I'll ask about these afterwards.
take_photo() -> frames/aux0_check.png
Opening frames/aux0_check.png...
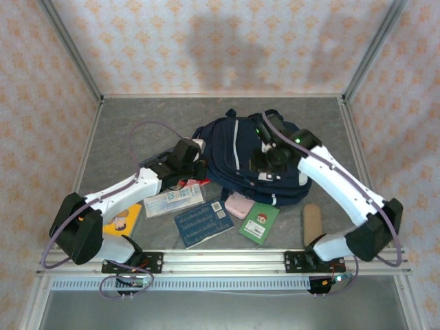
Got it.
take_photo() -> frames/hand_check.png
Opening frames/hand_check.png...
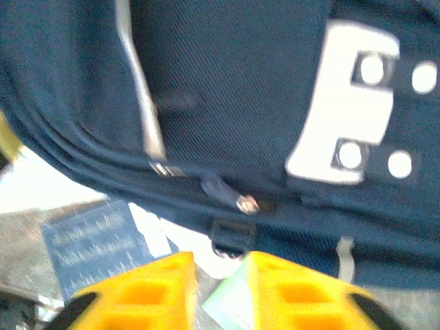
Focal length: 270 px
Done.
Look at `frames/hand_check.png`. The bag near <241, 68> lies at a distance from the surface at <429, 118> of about 5 inches.
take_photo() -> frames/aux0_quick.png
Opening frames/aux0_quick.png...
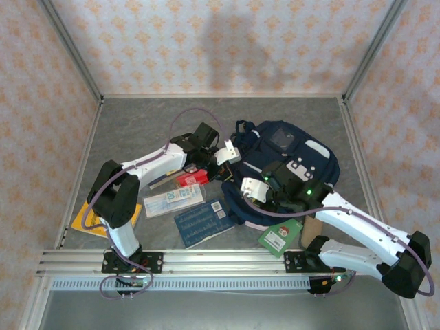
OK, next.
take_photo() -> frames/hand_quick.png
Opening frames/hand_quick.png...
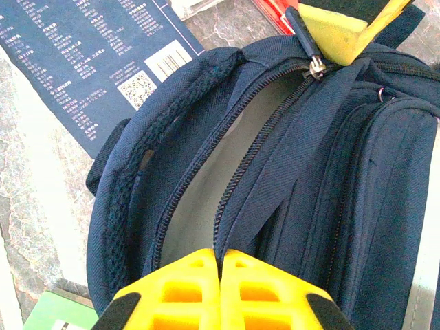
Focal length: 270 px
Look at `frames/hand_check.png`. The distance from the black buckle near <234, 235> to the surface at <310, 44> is 6 inches.
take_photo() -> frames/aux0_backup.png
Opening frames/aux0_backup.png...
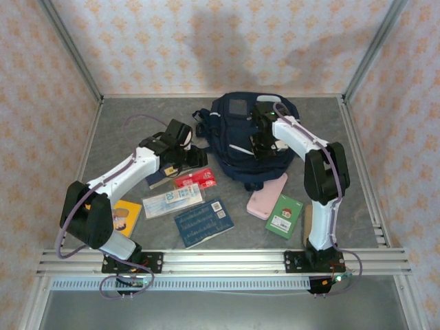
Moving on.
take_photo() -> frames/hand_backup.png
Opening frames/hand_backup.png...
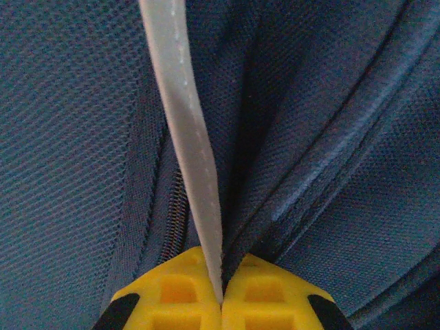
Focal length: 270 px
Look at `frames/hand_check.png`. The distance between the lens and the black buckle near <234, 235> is 8 inches.
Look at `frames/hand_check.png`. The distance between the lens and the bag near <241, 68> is 7 inches.
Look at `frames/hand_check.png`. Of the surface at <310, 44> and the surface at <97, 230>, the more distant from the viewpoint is the surface at <97, 230>.
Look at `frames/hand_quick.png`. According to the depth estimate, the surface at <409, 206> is 5 inches from the camera.
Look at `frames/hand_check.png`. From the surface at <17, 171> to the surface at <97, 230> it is 6 inches.
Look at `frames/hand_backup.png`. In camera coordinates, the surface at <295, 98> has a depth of 3 inches.
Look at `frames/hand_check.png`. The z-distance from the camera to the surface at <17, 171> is 14 inches.
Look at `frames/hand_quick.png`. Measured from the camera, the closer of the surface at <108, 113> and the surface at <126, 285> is the surface at <126, 285>.
